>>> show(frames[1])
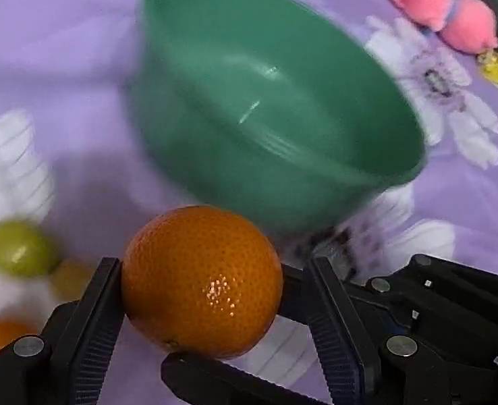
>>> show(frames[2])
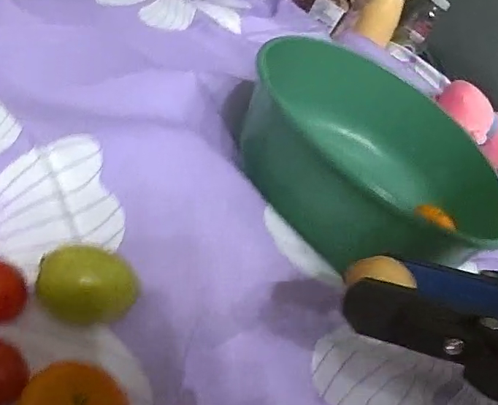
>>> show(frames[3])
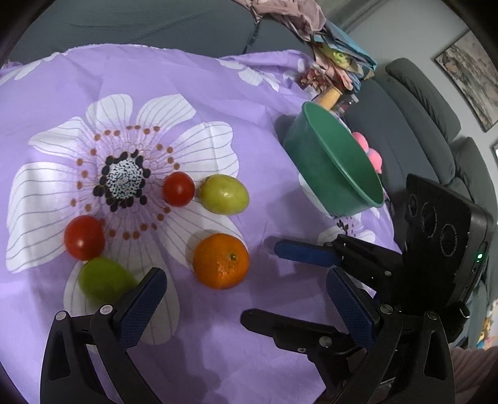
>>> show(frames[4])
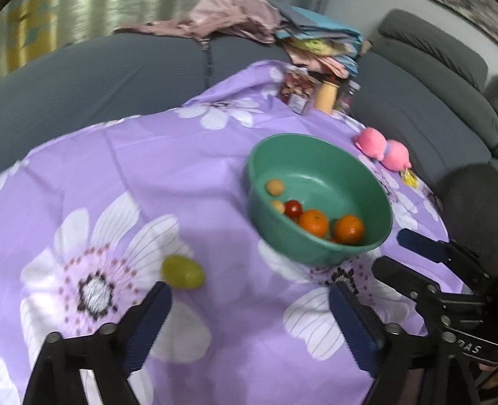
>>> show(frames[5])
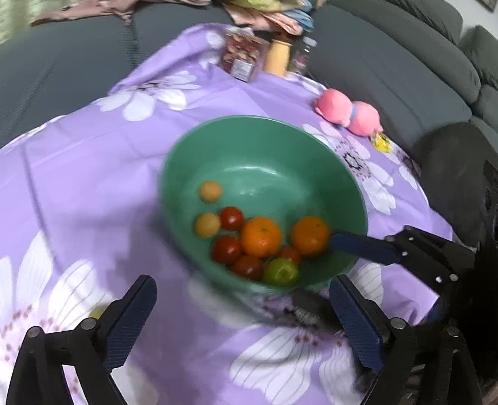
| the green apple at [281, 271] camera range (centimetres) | 18.6 |
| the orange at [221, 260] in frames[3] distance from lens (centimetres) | 12.4 |
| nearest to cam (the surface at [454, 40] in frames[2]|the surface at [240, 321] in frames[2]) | surface at [240, 321] in frames[2] |
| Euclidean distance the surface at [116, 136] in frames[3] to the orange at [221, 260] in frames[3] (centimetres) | 13.3 |
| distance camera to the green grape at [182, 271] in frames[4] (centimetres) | 19.9 |
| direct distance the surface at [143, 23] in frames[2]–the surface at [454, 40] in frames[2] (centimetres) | 58.9 |
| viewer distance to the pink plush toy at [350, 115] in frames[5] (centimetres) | 48.1 |
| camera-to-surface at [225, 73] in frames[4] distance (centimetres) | 52.5 |
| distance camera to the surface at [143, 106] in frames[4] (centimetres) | 45.8 |
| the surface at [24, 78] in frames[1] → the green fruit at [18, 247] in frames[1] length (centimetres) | 14.2 |
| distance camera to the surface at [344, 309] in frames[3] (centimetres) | 8.1 |
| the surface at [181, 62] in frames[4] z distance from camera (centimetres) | 45.9 |
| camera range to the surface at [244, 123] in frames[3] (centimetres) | 22.2 |
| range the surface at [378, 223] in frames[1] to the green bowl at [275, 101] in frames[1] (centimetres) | 13.2 |
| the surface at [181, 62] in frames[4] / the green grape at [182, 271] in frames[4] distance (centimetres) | 50.7 |
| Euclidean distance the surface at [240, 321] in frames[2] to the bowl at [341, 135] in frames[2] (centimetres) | 23.0 |
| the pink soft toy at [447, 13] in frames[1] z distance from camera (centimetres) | 52.3 |
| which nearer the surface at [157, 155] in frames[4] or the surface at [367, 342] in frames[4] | surface at [367, 342] in frames[4] |
